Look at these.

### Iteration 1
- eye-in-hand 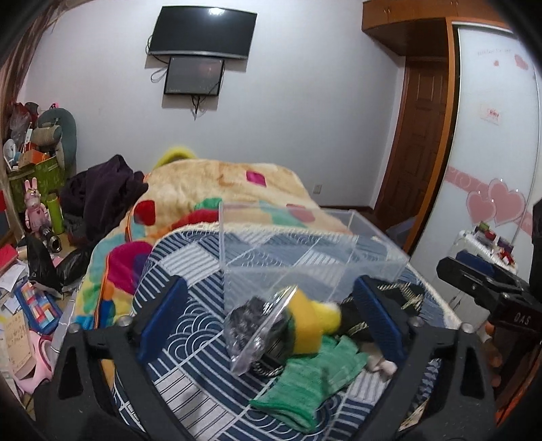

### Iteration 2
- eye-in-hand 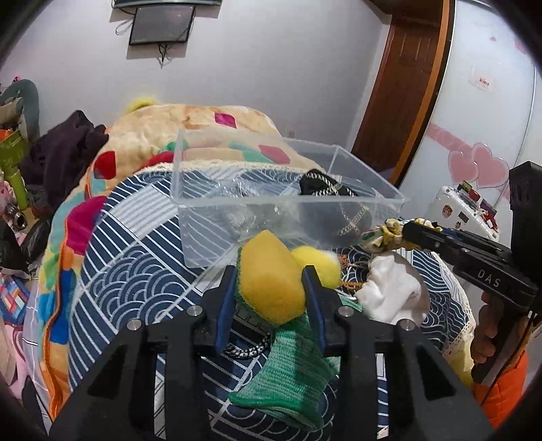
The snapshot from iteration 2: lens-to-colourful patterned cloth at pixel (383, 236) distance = 7.0 in

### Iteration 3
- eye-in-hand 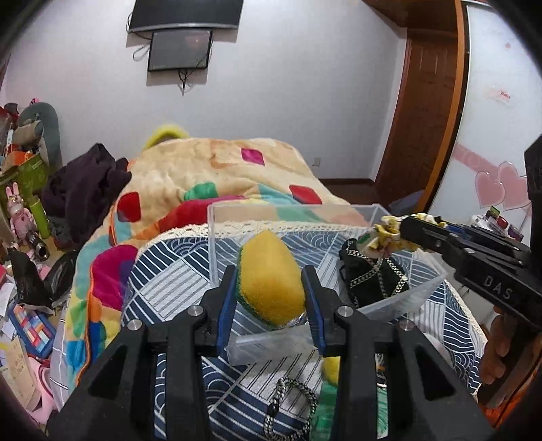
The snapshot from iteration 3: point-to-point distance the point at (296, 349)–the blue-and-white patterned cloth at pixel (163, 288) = 6.2 in
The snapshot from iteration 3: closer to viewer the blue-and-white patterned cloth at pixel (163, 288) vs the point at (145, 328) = The point at (145, 328)
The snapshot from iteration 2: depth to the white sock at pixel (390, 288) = 6.0 in
